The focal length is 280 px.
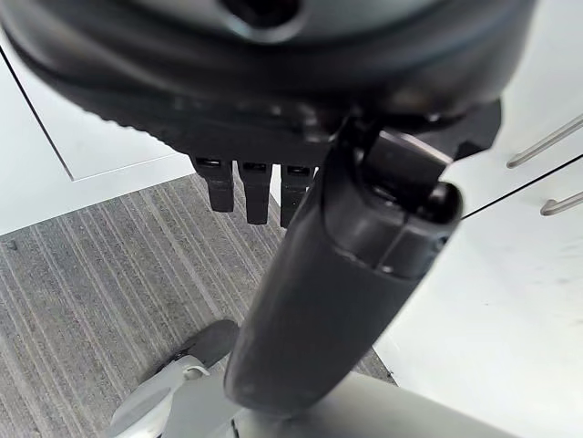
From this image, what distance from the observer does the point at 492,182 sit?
0.33 metres

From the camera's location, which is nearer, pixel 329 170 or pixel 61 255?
pixel 329 170

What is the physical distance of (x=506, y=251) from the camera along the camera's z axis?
1.164 ft

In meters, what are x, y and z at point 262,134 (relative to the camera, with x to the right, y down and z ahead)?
(-0.009, -0.021, 0.062)

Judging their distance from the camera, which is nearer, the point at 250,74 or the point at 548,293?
the point at 250,74

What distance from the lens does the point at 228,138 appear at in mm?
66

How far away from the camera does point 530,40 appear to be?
248 mm

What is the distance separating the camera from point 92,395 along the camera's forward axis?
0.48 m

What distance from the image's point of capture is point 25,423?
43.5 centimetres

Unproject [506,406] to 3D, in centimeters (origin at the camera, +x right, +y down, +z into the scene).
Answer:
(34.7, 30.2, 47.0)

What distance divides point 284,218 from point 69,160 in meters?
0.52

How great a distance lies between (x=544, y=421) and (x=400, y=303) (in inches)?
22.91

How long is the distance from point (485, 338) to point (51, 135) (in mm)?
735

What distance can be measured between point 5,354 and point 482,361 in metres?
0.81

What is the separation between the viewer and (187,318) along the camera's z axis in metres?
0.58

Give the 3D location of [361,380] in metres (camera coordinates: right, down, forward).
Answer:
(0.020, 0.053, 0.097)

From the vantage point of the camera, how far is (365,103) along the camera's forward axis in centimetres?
5.0

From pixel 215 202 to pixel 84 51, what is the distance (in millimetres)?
94

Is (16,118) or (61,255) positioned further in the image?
(61,255)

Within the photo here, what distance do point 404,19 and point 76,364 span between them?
0.67 meters

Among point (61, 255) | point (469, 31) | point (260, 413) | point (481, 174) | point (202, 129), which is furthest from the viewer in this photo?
point (61, 255)

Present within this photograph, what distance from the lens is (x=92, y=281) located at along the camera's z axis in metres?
0.54

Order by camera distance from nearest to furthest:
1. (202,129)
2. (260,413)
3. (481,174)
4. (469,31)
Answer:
1. (469,31)
2. (202,129)
3. (260,413)
4. (481,174)
